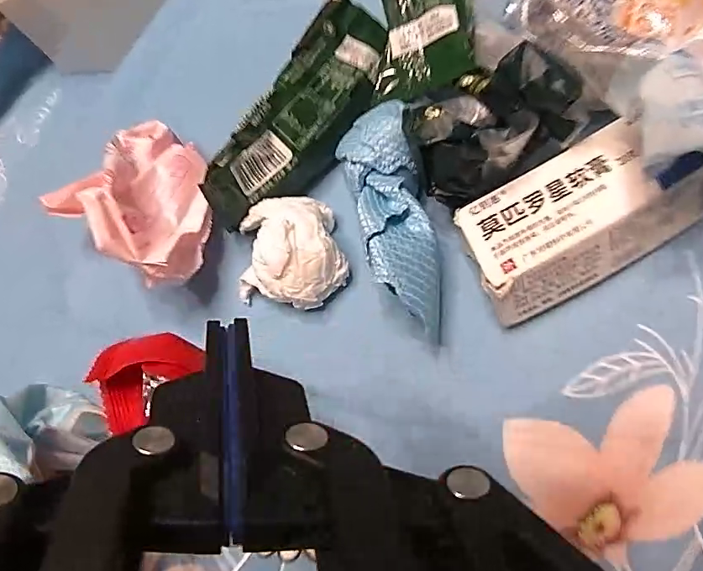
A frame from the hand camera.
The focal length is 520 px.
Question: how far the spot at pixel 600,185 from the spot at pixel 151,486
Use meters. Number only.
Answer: 0.180

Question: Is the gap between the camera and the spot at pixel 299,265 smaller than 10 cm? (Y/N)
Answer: N

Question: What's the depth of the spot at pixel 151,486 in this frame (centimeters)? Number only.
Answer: 7.5

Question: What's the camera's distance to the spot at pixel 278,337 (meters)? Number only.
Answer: 0.234

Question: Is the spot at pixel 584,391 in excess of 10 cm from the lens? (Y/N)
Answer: Y

